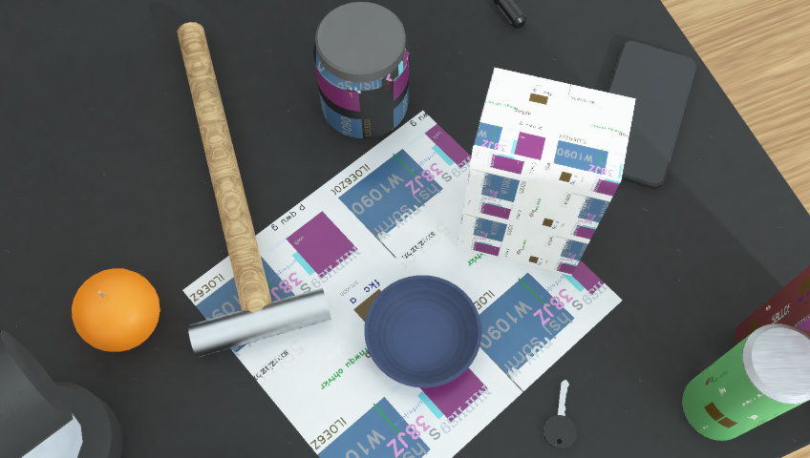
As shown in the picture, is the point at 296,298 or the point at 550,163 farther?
the point at 296,298

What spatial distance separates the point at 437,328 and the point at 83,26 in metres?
0.460

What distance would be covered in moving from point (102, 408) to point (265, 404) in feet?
0.395

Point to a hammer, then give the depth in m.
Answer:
(236, 224), 0.684 m

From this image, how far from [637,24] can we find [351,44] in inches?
12.19

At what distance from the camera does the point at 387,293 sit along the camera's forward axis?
2.187 ft

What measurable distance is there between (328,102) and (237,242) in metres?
0.146

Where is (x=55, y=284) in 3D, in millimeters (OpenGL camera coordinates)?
(-293, -47, -688)

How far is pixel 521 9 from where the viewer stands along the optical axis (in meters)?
0.814

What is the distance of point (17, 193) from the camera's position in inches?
28.50

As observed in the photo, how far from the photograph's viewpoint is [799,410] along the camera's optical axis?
0.648m

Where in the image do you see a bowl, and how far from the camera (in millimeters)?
(422, 331), 668 millimeters

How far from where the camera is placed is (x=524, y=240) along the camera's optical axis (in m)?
0.657

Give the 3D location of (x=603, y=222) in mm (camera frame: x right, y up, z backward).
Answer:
(173, 5, -716)

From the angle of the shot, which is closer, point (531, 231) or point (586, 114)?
point (586, 114)

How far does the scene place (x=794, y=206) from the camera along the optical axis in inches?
28.49

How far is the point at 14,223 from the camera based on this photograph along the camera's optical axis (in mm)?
711

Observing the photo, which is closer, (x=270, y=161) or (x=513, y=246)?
(x=513, y=246)

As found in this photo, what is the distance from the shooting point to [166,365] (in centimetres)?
65.9
